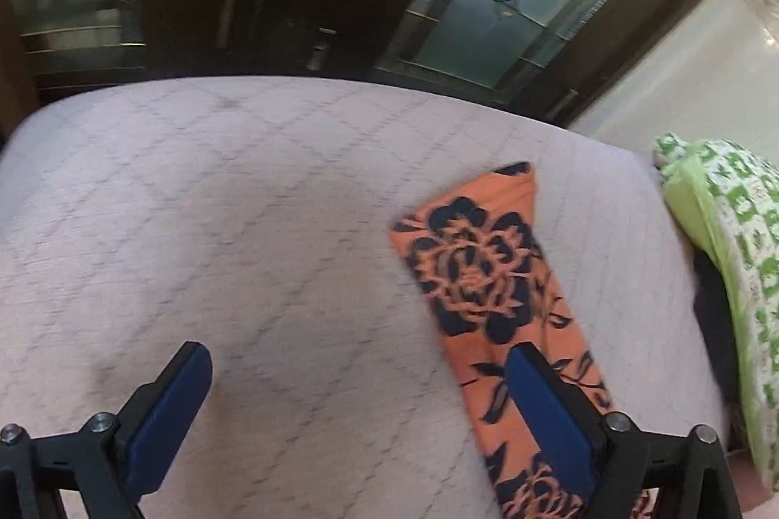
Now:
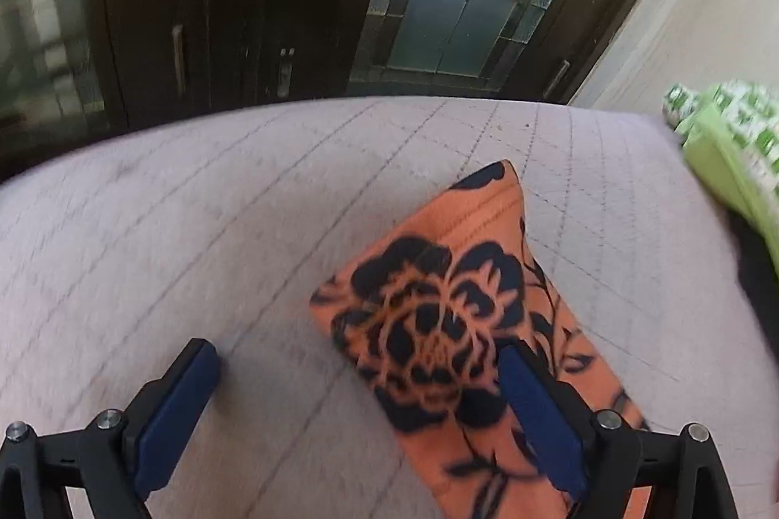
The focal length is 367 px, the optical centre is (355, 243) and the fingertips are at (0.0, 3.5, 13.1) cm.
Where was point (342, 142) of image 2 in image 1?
[404, 122]
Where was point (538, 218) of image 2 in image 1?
[541, 212]
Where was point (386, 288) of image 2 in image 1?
[446, 229]
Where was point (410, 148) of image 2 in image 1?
[454, 139]
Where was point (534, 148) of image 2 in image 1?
[544, 160]
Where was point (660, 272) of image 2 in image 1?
[628, 280]
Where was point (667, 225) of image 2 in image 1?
[641, 248]
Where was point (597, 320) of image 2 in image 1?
[576, 299]
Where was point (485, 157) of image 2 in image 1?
[508, 158]
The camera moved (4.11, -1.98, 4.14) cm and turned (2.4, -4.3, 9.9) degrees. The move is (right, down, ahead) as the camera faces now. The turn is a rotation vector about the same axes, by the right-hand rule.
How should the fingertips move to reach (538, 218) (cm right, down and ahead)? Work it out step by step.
Same point in image 1: (541, 212)
Lens distortion: too large to triangulate
Depth ≈ 16.2 cm
Right of the camera ≈ 8.8 cm
Down from the camera ≈ -1.2 cm
Offset = (right, down, depth) − fingertips = (8.8, -1.2, 16.2) − (0.0, 3.5, 13.1) = (8.8, -4.7, 3.1) cm
Between the fingers? no
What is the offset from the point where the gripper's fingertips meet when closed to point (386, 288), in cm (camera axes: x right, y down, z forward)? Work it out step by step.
Same point in image 1: (446, 229)
Lens distortion: small
Corrected for the turn = (446, 229) rotated by (-2.4, 4.3, -9.9) degrees = (473, 226)
Shift in x = 473 − 386 = 87 px
Pixels from centre = 473 − 355 = 118 px
Depth = (focal length × move right − pixels from centre × move ahead) / shift = (367 × 4.11 − 118 × 4.14) / 87 = (1508.37 − 488.52) / 87 = 1019.85 / 87 = 11.7 cm
Right of the camera = (x − centre x) × depth / focal length = (386 − 355) × 11.7 / 367 = 1.0 cm
Down from the camera = (y − centre y) × depth / focal length = (288 − 243) × 11.7 / 367 = 1.4 cm
Offset = (right, down, depth) − fingertips = (1.0, 1.4, 11.7) − (0.0, 3.5, 13.1) = (1.0, -2.1, -1.4) cm
Between the fingers? no
